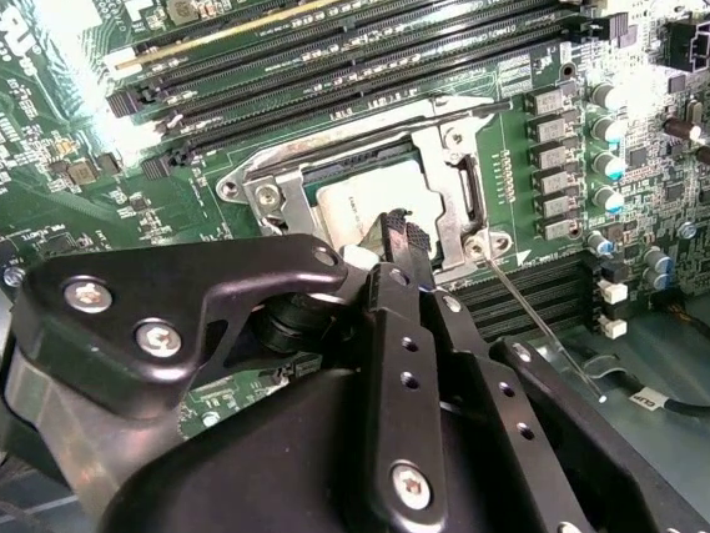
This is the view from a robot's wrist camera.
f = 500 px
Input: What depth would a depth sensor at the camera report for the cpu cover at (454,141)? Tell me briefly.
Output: 17.4 cm.
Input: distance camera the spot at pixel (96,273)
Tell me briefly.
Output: Looks like 7.8 cm.
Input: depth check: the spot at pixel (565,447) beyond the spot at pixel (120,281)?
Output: Yes
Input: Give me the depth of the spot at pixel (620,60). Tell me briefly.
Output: About 17.2 cm from the camera.
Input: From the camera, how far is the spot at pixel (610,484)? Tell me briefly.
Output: About 9.1 cm.
